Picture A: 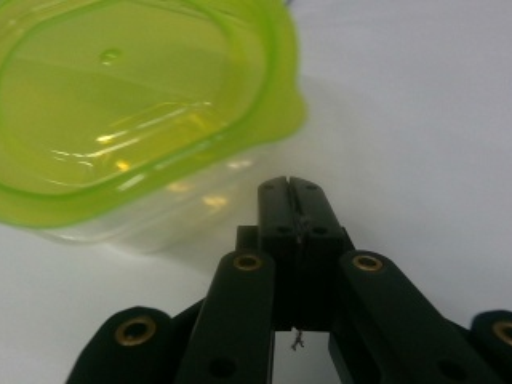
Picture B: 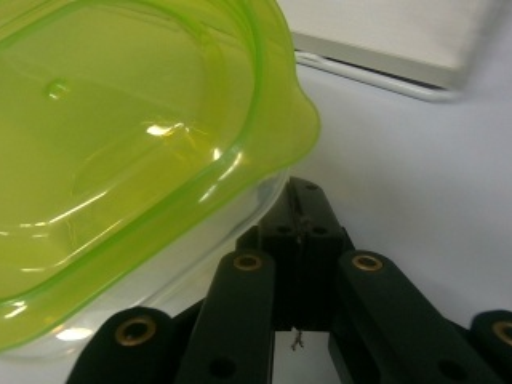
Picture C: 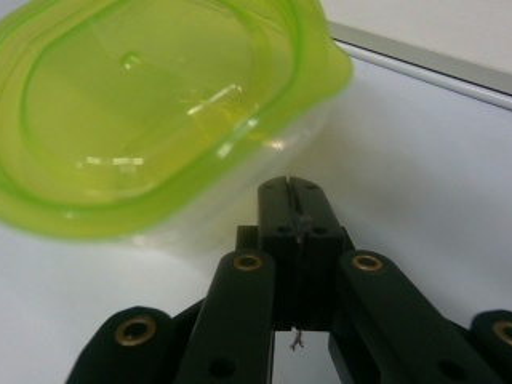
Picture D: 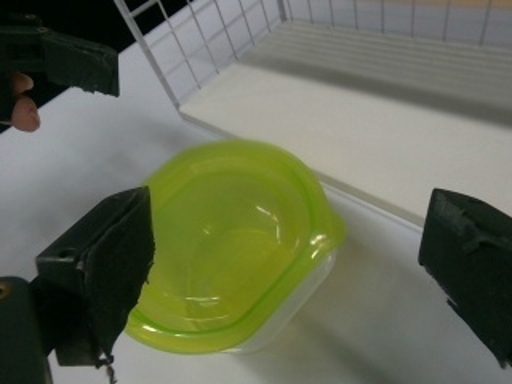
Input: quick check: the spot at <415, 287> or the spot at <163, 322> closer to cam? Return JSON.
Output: {"estimate": "spot at <163, 322>"}
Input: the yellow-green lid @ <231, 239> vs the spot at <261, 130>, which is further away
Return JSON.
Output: {"estimate": "spot at <261, 130>"}
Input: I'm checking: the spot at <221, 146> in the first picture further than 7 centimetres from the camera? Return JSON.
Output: {"estimate": true}
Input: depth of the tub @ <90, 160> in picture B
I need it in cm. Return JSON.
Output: {"estimate_cm": 14.0}
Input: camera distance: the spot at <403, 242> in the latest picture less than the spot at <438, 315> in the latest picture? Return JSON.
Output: {"estimate": false}
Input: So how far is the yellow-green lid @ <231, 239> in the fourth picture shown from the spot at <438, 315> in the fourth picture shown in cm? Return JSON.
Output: {"estimate_cm": 10.5}
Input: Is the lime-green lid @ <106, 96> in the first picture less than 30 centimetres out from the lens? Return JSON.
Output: {"estimate": true}
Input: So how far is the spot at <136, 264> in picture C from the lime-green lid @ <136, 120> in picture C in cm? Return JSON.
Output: {"estimate_cm": 6.4}
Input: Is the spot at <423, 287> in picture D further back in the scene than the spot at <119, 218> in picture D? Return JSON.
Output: {"estimate": true}
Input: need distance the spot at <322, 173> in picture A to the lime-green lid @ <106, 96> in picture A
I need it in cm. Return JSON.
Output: {"estimate_cm": 11.1}
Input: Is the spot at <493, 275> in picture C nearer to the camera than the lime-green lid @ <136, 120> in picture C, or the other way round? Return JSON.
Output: {"estimate": "spot at <493, 275> in picture C"}
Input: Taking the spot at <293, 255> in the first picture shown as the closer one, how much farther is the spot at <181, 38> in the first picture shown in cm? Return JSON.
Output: {"estimate_cm": 10.6}
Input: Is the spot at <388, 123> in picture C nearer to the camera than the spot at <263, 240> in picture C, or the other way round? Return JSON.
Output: {"estimate": "spot at <263, 240> in picture C"}
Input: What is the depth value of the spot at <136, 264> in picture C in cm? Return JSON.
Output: {"estimate_cm": 13.1}
